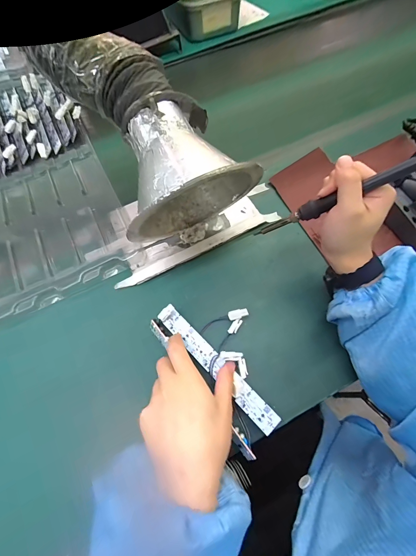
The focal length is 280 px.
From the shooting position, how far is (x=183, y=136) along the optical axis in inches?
11.63

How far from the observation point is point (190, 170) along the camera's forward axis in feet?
0.88

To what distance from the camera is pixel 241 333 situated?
0.40 m

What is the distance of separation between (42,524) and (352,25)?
126.3 cm

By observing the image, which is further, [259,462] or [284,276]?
[259,462]

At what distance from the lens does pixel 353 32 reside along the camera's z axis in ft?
2.65

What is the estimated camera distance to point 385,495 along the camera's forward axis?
12.62 inches

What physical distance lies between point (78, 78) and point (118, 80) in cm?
5.0

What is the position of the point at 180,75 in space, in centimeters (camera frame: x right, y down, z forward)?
(-6.9, -52.2, 68.9)

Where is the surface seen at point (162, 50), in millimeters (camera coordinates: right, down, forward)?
(-106, -536, 626)

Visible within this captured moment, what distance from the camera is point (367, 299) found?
0.997 feet

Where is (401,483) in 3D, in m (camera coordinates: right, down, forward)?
(0.217, 0.229, 0.319)

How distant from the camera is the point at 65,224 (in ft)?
1.44

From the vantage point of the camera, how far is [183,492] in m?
0.23

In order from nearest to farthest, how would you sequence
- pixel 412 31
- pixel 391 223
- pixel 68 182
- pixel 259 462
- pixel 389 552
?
1. pixel 389 552
2. pixel 391 223
3. pixel 68 182
4. pixel 259 462
5. pixel 412 31

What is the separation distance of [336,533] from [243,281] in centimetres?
30.5

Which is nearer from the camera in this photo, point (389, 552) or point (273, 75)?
point (389, 552)

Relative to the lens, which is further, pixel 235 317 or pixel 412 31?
pixel 412 31

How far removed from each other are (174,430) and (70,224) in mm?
347

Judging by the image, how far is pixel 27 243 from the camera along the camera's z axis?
42.5 cm

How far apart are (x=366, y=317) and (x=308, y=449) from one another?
1.225 feet

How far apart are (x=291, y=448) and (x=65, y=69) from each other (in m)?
0.70

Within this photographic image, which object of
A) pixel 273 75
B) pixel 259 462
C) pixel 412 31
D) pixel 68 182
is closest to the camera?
pixel 68 182
